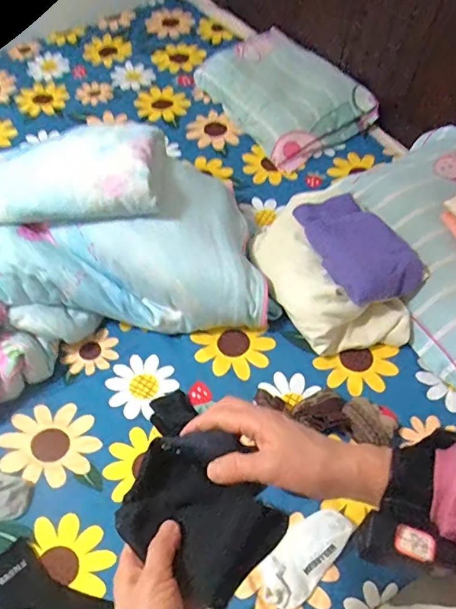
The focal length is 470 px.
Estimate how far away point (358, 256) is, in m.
0.885
